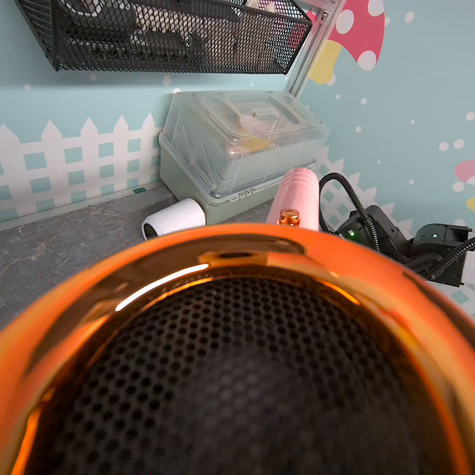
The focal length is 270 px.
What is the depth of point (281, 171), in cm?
66.5
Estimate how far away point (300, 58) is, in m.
0.732
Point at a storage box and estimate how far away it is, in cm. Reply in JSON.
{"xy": [236, 137], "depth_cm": 49.8}
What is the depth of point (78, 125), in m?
0.467
